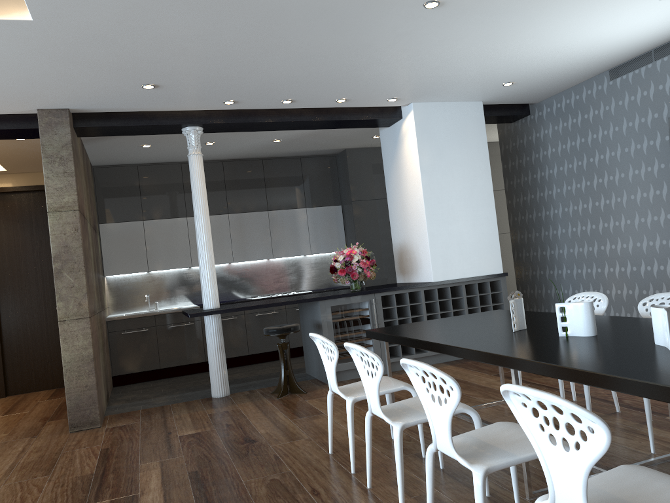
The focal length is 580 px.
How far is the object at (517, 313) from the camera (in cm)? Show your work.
Edge pixels: (514, 291), (520, 330)
Actual size ≈ 23.8 cm
Size in pixels = √((520 − 514)² + (330 − 291)²) = 39 px
Depth = focal length × actual size ÷ size in pixels = 580 × 23.8 ÷ 39 = 353.9 cm
